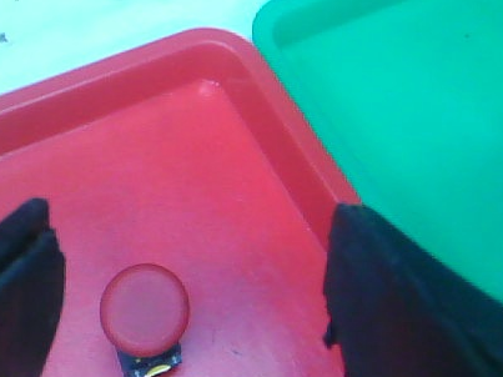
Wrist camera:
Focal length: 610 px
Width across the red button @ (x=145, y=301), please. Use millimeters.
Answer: approximately 38 mm
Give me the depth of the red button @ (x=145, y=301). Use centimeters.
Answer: approximately 26.2 cm
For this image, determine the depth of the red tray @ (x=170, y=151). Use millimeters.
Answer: approximately 387 mm
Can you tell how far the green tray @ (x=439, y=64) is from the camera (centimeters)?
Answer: approximately 44.8 cm
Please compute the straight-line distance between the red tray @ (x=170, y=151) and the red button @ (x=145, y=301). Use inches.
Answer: approximately 5.4 in
